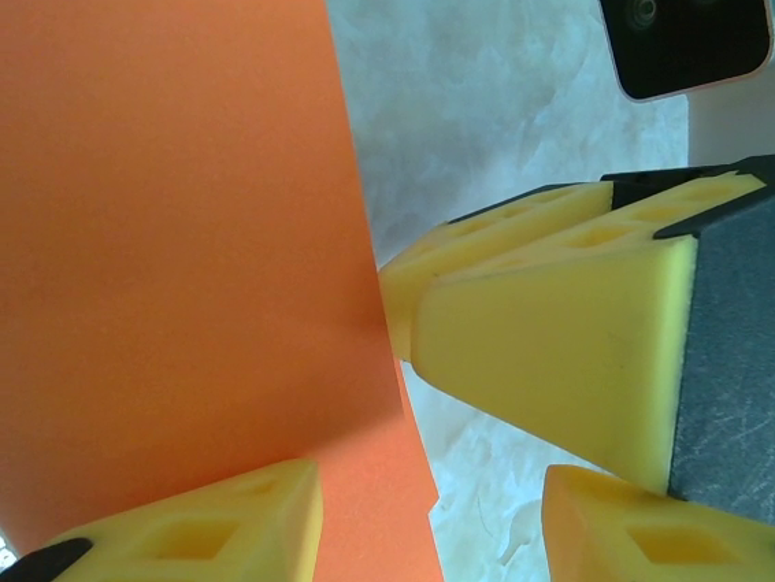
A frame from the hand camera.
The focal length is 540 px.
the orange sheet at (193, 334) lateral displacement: 3.5 centimeters to the left
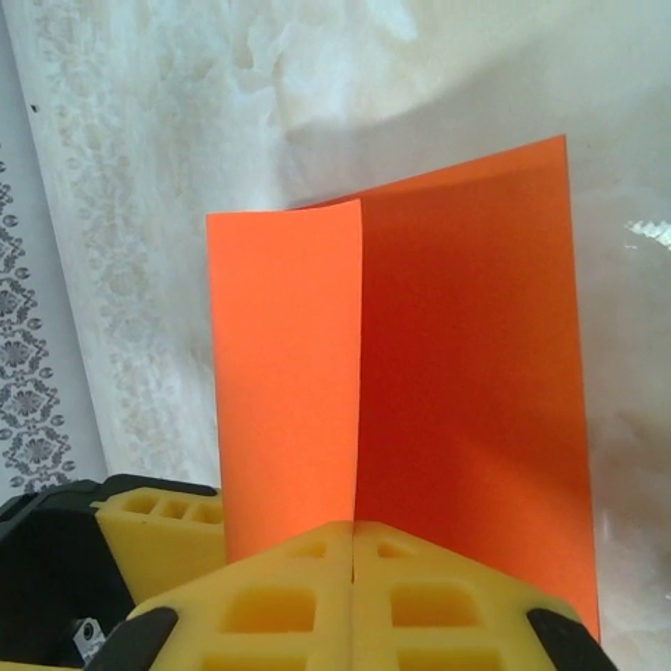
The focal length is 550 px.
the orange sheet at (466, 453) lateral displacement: 2.3 centimeters to the right
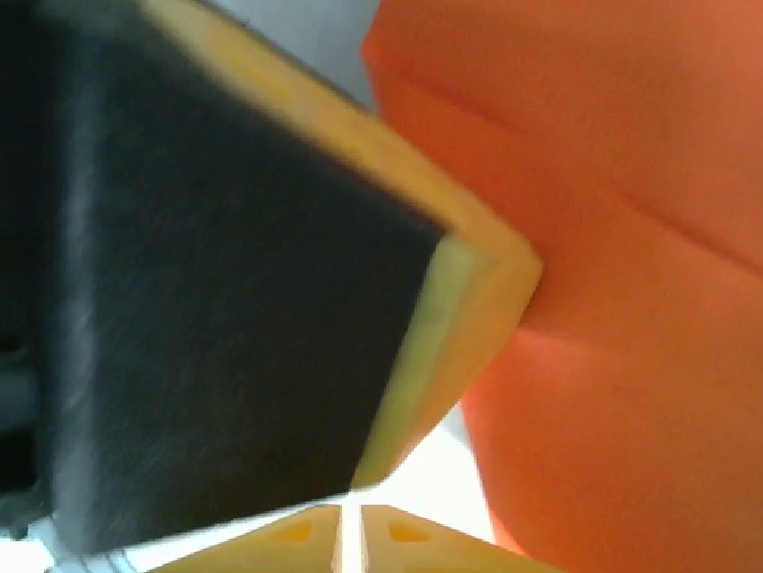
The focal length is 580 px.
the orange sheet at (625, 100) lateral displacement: 3.5 centimeters to the right
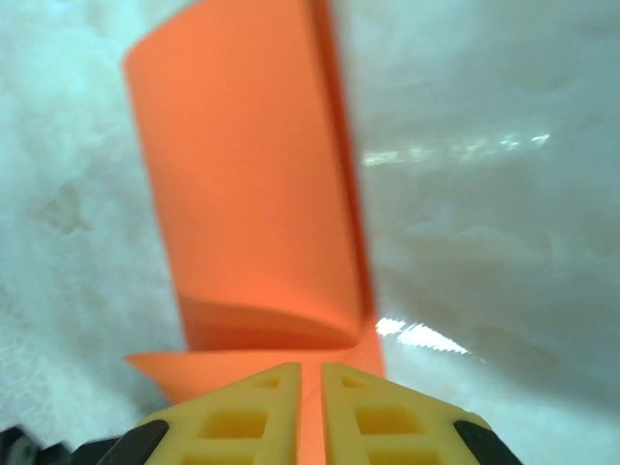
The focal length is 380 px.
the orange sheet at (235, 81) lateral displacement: 2.3 centimeters to the left
